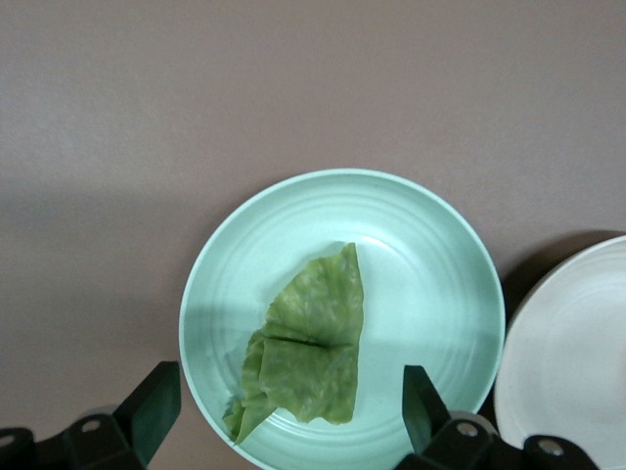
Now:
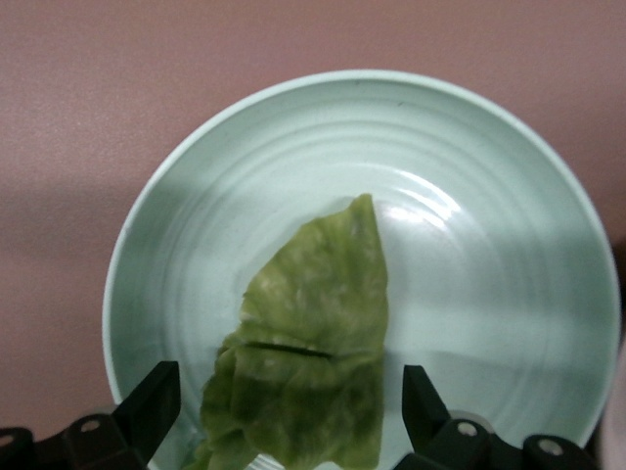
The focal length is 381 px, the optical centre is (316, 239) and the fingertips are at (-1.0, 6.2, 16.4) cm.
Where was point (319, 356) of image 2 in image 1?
[318, 346]
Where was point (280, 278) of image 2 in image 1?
[295, 294]
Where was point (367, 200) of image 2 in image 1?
[352, 246]
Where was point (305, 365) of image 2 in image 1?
[308, 352]
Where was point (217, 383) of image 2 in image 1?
[250, 362]
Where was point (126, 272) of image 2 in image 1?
[194, 289]
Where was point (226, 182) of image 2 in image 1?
[259, 229]
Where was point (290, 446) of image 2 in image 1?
[298, 403]
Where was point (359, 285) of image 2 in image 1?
[345, 300]
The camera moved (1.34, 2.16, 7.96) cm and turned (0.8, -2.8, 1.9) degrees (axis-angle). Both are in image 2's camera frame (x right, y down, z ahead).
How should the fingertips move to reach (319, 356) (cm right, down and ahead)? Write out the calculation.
In image 1: (318, 346)
Lens distortion: small
With the camera's turn undone = (318, 346) rotated by (-0.8, 2.8, -1.9) degrees = (340, 352)
Parallax in x = 340 − 319 = 21 px
Pixels from centre = 340 − 316 = 24 px
Depth = (focal length × move right − pixels from centre × move ahead) ÷ parallax = (381 × 1.34 − 24 × 7.96) ÷ 21 = (510.54 − 191.04) ÷ 21 = 319.5 ÷ 21 = 15.2 cm
Right of the camera = (x − centre x) × depth ÷ focal length = (319 − 316) × 15.2 ÷ 381 = 0.1 cm
Down from the camera = (y − centre y) × depth ÷ focal length = (356 − 239) × 15.2 ÷ 381 = 4.7 cm
Offset = (right, down, depth) − fingertips = (0.1, 4.7, 15.2) − (-1.0, 6.2, 16.4) = (1.1, -1.5, -1.2) cm
Would the fingertips close on that exact spot? maybe
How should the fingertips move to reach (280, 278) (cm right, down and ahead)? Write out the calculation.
In image 1: (295, 294)
Lens distortion: small
With the camera's turn undone = (295, 294) rotated by (-0.8, 2.8, -1.9) degrees = (316, 300)
Parallax in x = 316 − 280 = 36 px
Pixels from centre = 316 − 316 = 0 px
Depth = (focal length × move right − pixels from centre × move ahead) ÷ parallax = (381 × 1.34 − 0 × 7.96) ÷ 36 = (510.54 − 0) ÷ 36 = 510.54 ÷ 36 = 14.2 cm
Right of the camera = (x − centre x) × depth ÷ focal length = (280 − 316) × 14.2 ÷ 381 = -1.3 cm
Down from the camera = (y − centre y) × depth ÷ focal length = (278 − 239) × 14.2 ÷ 381 = 1.5 cm
Offset = (right, down, depth) − fingertips = (-1.3, 1.5, 14.2) − (-1.0, 6.2, 16.4) = (-0.3, -4.7, -2.2) cm
Would the fingertips close on that exact spot? no
